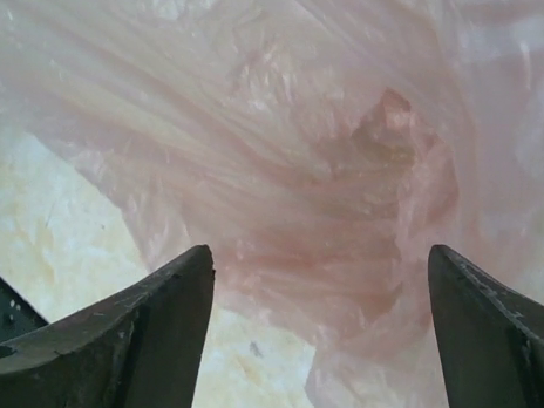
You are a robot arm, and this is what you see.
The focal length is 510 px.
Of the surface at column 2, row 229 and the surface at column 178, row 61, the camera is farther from the surface at column 2, row 229.
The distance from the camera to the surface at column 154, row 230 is 14 inches.
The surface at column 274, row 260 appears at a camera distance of 12 inches.
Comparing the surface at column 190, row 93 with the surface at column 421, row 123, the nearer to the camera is the surface at column 421, row 123.
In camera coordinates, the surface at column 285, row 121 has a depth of 12 inches.
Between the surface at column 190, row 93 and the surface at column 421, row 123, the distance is 6 inches.
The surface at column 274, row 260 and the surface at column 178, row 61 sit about 6 inches from each other.
